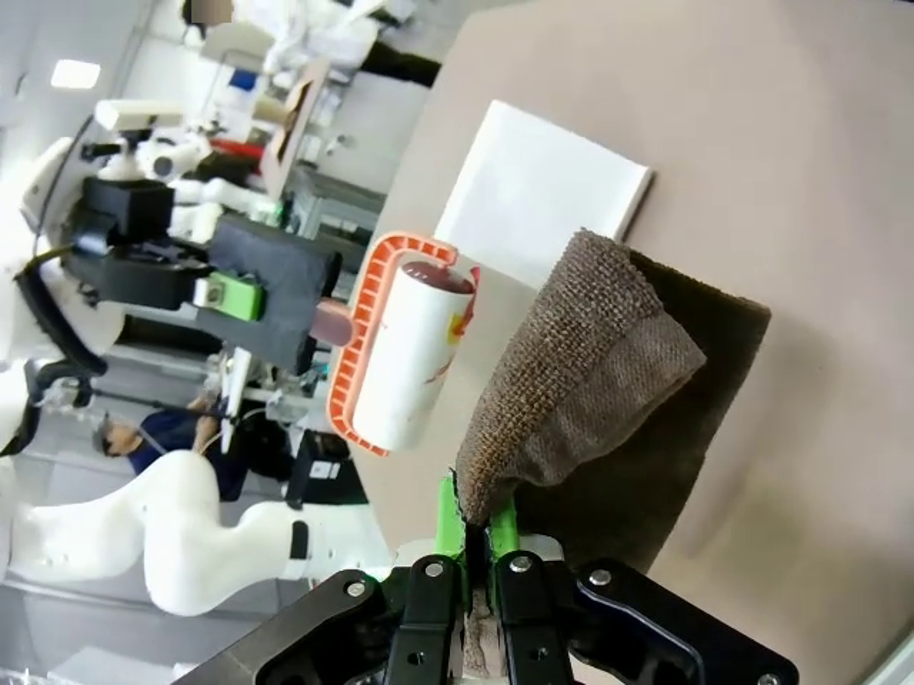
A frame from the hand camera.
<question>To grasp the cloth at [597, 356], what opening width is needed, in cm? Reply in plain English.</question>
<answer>A gripper closing on the cloth at [597, 356] needs an opening of about 3.6 cm.</answer>
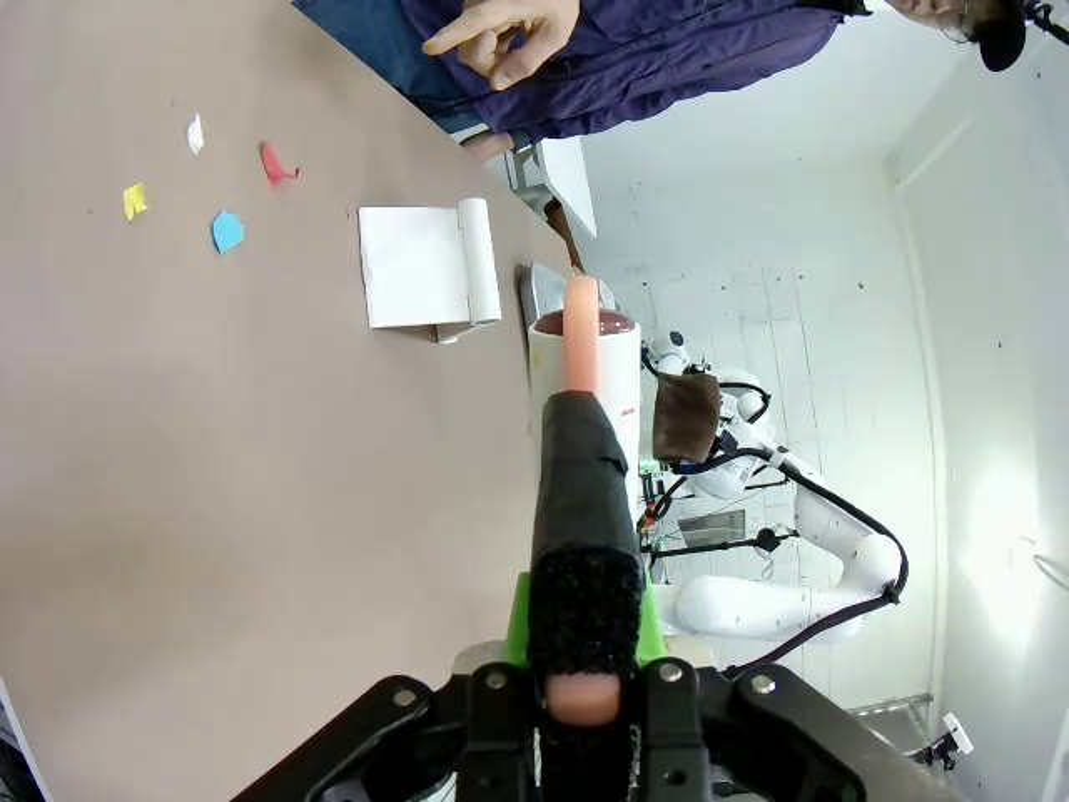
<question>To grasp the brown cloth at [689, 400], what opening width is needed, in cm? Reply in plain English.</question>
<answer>A gripper closing on the brown cloth at [689, 400] needs an opening of about 11.1 cm.</answer>
